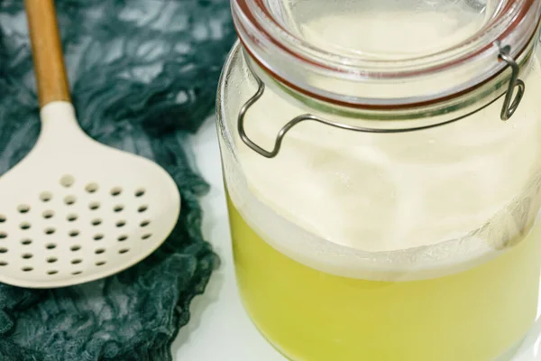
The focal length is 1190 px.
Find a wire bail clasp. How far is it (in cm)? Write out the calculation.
Location: (278, 142)
Edge pixels: (240, 131), (524, 90)
Apparent span = sqrt((524 - 240)^2 + (131 - 90)^2) = 287 px
Actual span ≈ 10.2 cm
Distance from the camera = focal length * actual span / apparent span = 1190 * 10.2 / 287 = 42.3 cm
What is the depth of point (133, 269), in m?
0.543
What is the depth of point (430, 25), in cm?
46.4
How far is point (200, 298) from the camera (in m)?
0.545
